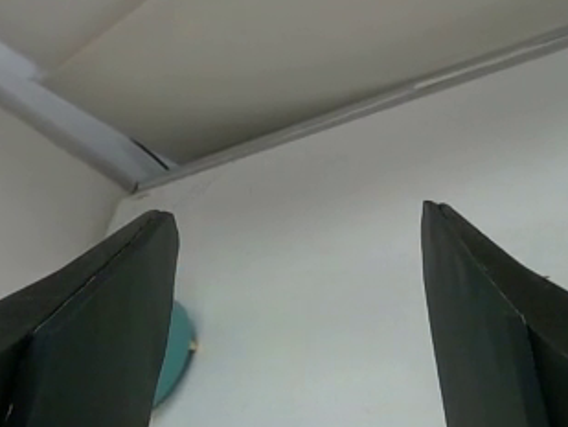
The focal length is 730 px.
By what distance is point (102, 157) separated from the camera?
3.869 ft

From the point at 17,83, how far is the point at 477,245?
1.093 meters

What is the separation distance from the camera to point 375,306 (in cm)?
71.6

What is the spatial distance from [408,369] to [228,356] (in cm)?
23.0

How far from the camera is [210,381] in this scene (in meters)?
0.808

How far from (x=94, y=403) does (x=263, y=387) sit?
2.193 ft

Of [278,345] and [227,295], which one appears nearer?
[278,345]

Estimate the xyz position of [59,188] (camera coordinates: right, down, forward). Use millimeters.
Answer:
(-337, -39, 1117)

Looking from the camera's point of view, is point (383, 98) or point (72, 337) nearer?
point (72, 337)

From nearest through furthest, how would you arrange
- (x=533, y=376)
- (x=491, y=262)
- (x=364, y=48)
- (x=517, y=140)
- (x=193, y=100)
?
(x=533, y=376), (x=491, y=262), (x=517, y=140), (x=364, y=48), (x=193, y=100)

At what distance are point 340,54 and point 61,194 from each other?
1.646ft

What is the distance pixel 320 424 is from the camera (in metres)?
0.685

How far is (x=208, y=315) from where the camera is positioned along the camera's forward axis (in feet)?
2.848

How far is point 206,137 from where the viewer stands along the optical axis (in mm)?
1113

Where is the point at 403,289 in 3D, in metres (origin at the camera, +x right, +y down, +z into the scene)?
(0.115, 0.072, 0.706)

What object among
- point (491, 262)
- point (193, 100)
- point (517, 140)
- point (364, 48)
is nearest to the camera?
point (491, 262)

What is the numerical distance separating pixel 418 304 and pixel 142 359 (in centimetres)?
58.3

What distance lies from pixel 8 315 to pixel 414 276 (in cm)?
63.3

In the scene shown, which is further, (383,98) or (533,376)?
(383,98)

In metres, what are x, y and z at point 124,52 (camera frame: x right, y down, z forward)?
(-0.214, -0.216, 0.967)

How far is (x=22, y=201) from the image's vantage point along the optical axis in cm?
106.6

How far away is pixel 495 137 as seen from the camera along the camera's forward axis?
736 mm

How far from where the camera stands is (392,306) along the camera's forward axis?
2.307ft
